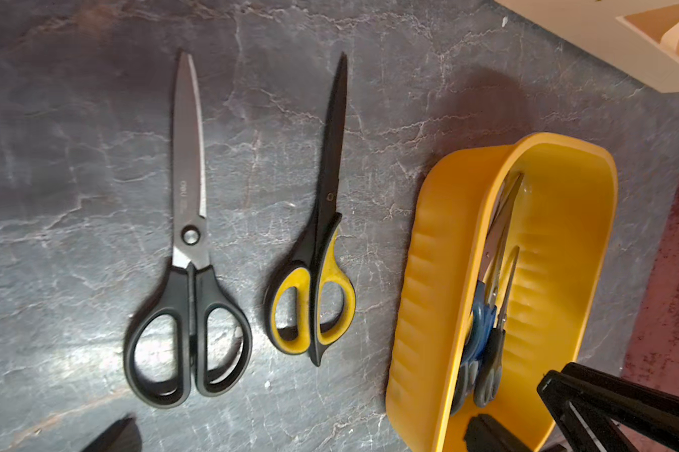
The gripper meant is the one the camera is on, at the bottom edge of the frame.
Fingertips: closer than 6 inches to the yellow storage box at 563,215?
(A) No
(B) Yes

A

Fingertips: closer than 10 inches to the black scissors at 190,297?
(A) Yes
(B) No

A

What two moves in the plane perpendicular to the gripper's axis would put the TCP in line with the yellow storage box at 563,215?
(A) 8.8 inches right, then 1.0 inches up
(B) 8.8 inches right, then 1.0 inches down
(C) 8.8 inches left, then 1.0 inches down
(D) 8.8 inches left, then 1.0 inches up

B

